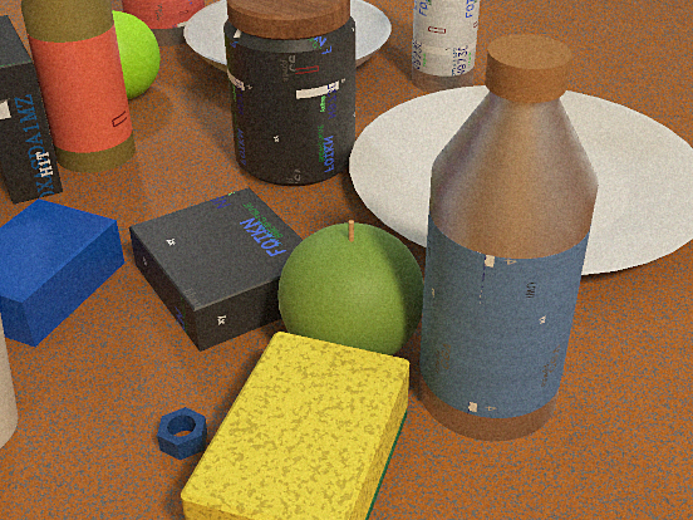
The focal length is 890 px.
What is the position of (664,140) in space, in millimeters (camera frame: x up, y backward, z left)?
(79, -581, -209)

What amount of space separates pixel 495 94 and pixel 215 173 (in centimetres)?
29.0

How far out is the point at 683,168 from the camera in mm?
554

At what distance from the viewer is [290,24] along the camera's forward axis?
0.498 m

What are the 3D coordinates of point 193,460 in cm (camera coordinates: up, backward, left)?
(-8.7, -39.0, 6.6)

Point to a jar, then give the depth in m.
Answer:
[291, 77], 0.514 m

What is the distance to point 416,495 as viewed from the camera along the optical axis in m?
0.374

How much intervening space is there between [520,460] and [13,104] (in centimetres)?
34.5

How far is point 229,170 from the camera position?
1.909ft

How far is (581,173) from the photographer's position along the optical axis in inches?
13.09

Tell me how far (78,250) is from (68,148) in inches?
5.29

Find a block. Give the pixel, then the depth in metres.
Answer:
(50, 265), 0.450 metres

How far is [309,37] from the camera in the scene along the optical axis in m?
0.505

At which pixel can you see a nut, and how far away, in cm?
(177, 425), 40.0 cm

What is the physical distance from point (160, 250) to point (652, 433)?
257mm

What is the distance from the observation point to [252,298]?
444 mm

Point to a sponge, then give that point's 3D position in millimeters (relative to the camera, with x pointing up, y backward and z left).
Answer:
(299, 459), at (-77, -345, 18)

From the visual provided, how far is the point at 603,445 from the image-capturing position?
39.5cm
